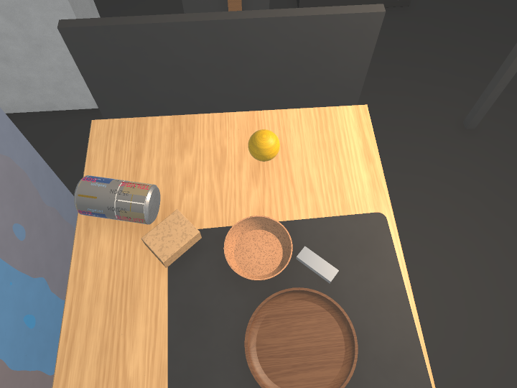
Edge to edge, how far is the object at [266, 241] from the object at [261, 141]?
Approx. 11 cm.

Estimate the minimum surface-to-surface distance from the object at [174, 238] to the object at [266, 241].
Approx. 4 cm.

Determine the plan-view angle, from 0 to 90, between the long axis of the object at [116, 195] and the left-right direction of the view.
Approx. 9 degrees.

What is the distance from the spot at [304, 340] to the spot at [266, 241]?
Approx. 16 cm.

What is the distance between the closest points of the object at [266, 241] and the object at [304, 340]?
Approx. 2 cm.

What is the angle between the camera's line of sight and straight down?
Approx. 28 degrees.

